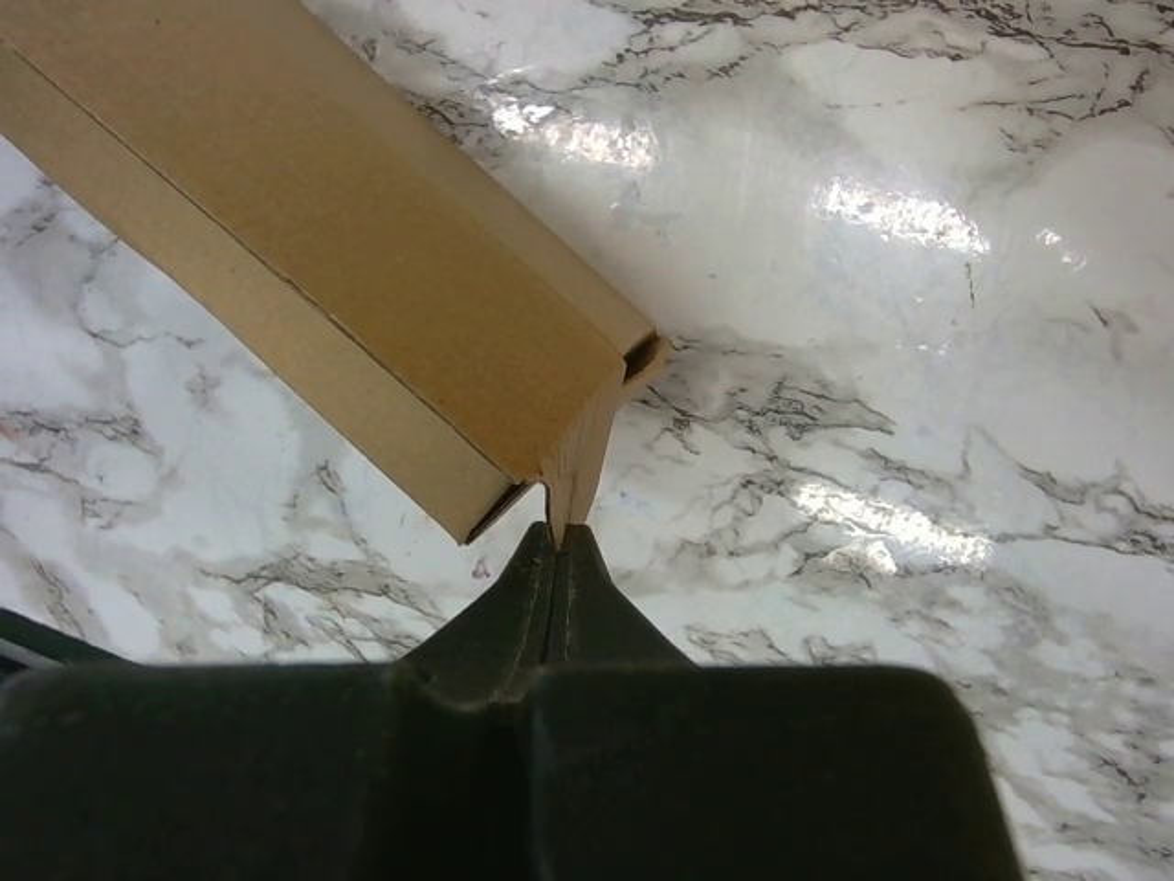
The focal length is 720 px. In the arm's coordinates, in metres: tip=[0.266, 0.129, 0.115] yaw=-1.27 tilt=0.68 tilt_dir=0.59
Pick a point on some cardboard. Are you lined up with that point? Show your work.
Cardboard: at (217, 129)
Going straight down, the gripper lands at: (642, 435)
Error right in the picture ≈ -0.078 m
Error up in the picture ≈ 0.086 m
Picture right, in the arm's axes = (cos(yaw), sin(yaw)) = (cos(-1.27), sin(-1.27)) = (0.296, -0.955)
Picture up, in the arm's axes = (-sin(yaw), cos(yaw)) = (0.955, 0.296)
Move = error right × picture right + error up × picture up = -0.078 × (0.296, -0.955) + 0.086 × (0.955, 0.296) = (0.059, 0.100) m
Goal = tip + move = (0.266, 0.129) + (0.059, 0.100) = (0.325, 0.229) m
Distance to move = √(0.059² + 0.100²) = 0.116 m
Lined up (within 0.02 m)? 0.116 ≥ 0.02, so no
